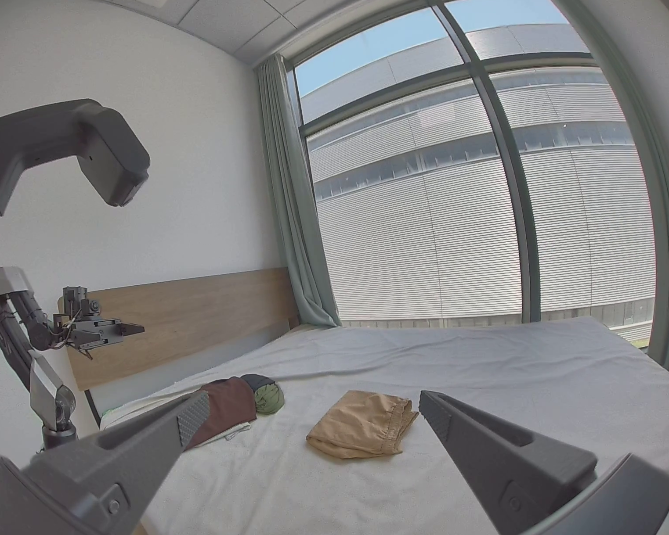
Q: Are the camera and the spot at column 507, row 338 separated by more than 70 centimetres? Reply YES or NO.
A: YES
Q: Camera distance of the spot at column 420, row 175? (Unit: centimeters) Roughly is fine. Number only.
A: 142
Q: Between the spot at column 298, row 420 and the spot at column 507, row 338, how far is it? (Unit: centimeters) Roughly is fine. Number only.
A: 101
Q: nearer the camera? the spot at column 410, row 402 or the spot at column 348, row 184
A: spot at column 410, row 402
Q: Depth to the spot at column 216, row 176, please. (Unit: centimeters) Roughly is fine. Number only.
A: 134
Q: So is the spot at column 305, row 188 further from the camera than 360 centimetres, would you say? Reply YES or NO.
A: NO
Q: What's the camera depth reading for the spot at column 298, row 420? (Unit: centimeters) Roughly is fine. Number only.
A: 60
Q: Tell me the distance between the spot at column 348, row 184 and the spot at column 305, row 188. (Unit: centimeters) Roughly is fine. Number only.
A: 31
